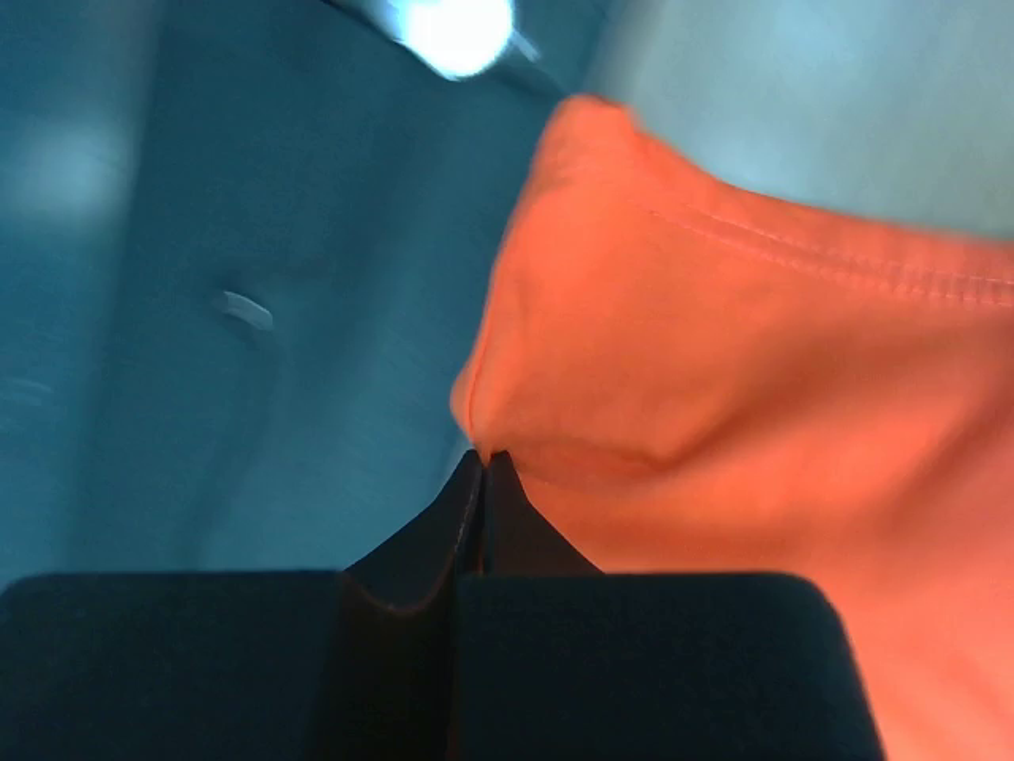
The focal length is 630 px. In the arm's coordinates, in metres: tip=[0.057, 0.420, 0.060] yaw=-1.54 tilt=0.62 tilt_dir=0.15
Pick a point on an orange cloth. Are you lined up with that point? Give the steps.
Orange cloth: pixel (723, 376)
Where the gripper would land if it went straight down: (502, 421)
Error right in the picture ~ 0.064 m
Error up in the picture ~ 0.012 m
Picture right, in the arm's axes = (cos(yaw), sin(yaw)) = (cos(-1.54), sin(-1.54)) = (0.031, -1.000)
Picture up, in the arm's axes = (-sin(yaw), cos(yaw)) = (1.000, 0.031)
Move = error right * picture right + error up * picture up = 0.064 * (0.031, -1.000) + 0.012 * (1.000, 0.031) = (0.014, -0.064) m
Goal = tip + move = (0.057, 0.420) + (0.014, -0.064) = (0.071, 0.356) m
Distance to move = sqrt(0.014**2 + (-0.064)**2) = 0.066 m
Lined up (within 0.02 m)? 0.066 >= 0.02, so no
